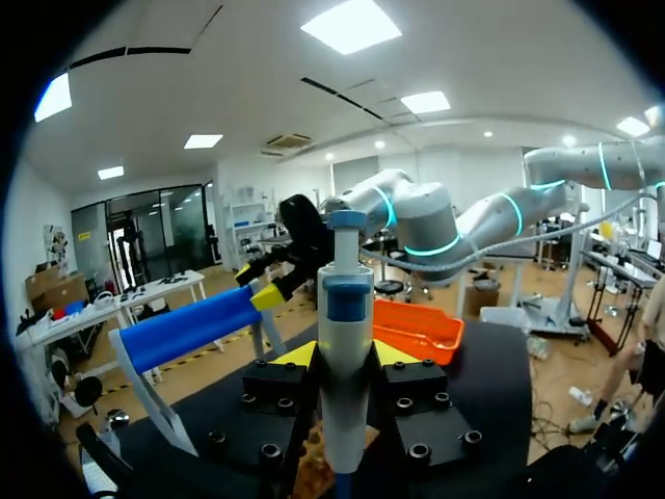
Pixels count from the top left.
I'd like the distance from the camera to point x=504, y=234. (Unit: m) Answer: 0.328 m
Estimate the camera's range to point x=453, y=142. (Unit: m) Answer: 3.966 m
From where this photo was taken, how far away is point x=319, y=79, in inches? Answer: 70.0 in
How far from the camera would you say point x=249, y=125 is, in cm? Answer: 271.0 cm
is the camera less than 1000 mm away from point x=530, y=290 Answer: nope
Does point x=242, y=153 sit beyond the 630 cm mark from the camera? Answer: nope
